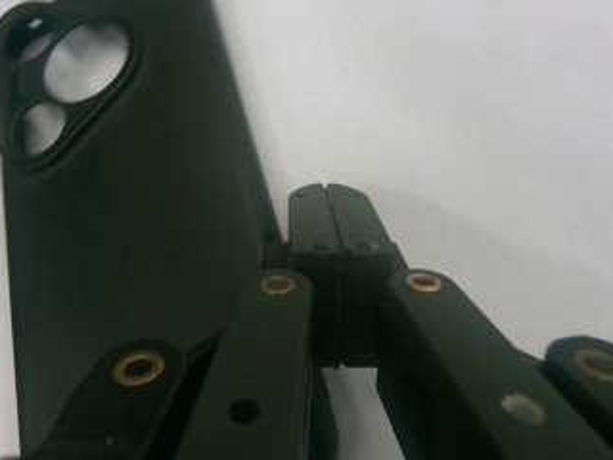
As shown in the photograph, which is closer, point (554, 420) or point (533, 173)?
point (554, 420)

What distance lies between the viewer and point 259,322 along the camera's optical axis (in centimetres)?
6.5

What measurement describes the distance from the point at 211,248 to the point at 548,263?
3.16 inches

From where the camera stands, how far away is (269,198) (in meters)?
0.104

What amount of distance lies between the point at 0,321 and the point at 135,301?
0.051 m

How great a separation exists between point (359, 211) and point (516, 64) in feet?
0.213

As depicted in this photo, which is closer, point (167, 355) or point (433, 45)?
point (167, 355)

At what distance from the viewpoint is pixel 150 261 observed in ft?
0.338

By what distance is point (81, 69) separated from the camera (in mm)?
128

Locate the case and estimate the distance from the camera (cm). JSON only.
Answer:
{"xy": [133, 238], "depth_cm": 10.5}

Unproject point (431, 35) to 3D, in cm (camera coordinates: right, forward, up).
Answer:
(3.6, 12.0, 5.6)

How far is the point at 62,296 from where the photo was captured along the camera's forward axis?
10.4 cm

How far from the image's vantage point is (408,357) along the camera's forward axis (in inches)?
2.60

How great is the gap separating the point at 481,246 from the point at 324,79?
0.211 ft

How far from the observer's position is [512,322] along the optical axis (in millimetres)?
97

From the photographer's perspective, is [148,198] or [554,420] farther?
[148,198]

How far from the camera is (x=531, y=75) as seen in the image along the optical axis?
112 millimetres

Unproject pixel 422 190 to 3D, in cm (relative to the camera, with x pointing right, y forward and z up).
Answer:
(3.0, 10.9, 1.0)
